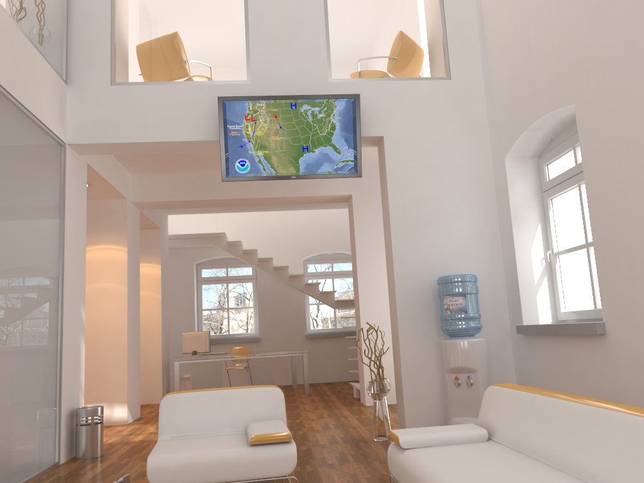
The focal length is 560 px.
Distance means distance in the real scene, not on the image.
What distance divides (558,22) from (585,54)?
0.51 metres

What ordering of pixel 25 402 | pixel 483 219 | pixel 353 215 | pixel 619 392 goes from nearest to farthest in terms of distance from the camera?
pixel 619 392 < pixel 25 402 < pixel 483 219 < pixel 353 215

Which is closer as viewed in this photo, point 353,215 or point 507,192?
point 507,192

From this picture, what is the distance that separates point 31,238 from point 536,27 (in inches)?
181

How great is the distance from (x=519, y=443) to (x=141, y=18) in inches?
207

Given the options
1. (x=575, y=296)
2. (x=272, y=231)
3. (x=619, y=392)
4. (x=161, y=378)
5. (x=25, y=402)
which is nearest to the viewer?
(x=619, y=392)

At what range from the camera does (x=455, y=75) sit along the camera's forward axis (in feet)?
19.4

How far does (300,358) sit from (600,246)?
836 cm

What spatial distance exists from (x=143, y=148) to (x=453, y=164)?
320 cm

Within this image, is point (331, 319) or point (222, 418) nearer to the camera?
point (222, 418)

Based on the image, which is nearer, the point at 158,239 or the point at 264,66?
the point at 264,66

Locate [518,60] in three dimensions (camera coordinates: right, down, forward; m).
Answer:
(1.79, -1.65, 5.09)

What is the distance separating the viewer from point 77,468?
4.77 m

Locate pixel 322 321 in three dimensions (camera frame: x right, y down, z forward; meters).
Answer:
(0.01, 1.99, 13.82)

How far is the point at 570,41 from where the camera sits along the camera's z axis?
4205 mm

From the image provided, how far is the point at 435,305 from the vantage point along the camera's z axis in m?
5.49

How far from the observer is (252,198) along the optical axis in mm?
8039

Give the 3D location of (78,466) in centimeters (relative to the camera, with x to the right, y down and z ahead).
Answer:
(-213, 196, 487)

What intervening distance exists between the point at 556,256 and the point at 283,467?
10.7 feet

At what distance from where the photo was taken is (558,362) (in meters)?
4.58

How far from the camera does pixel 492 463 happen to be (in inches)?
106

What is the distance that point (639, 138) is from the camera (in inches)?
137

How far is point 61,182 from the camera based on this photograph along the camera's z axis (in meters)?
5.35
